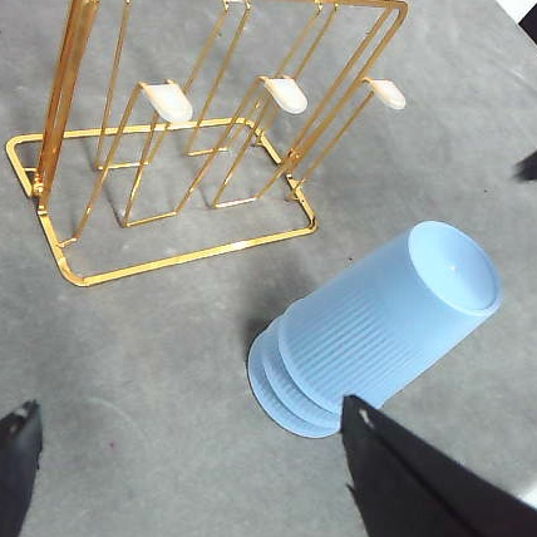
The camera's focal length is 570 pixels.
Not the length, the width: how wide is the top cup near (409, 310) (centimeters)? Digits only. 6.7
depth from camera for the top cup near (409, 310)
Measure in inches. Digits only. 11.2
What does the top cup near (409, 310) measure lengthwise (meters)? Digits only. 0.128
